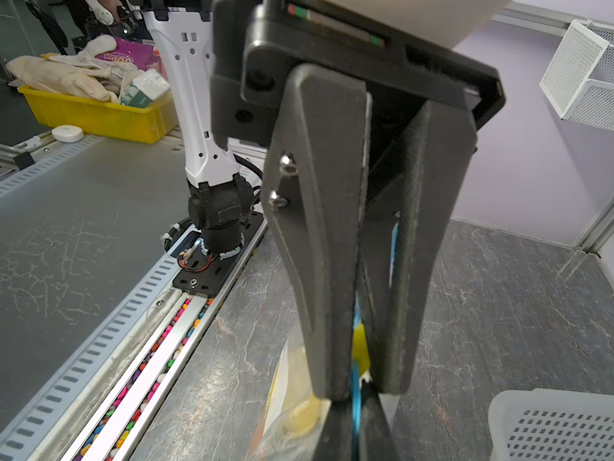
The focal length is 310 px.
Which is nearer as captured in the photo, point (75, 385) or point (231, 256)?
point (75, 385)

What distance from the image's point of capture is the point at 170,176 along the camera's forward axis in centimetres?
72.9

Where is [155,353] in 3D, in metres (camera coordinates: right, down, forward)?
(-0.198, 0.153, 0.454)

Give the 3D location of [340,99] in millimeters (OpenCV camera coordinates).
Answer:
(10, -33, 83)

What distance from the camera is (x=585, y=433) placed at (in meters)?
0.310

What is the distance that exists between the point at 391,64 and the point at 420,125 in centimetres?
2.0

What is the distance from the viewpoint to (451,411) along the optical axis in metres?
0.393

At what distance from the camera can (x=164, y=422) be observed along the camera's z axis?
1.282 ft

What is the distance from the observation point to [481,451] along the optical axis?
36.0cm

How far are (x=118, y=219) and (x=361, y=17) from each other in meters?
0.643

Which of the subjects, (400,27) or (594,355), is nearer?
(400,27)

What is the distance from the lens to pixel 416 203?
0.286 ft

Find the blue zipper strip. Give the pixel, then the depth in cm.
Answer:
(356, 403), 8.3 cm

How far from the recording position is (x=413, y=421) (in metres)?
0.384

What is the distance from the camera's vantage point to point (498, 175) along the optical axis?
25.39 inches

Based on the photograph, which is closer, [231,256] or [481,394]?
[481,394]

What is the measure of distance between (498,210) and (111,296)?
781 mm

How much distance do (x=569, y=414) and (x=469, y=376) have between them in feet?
0.441
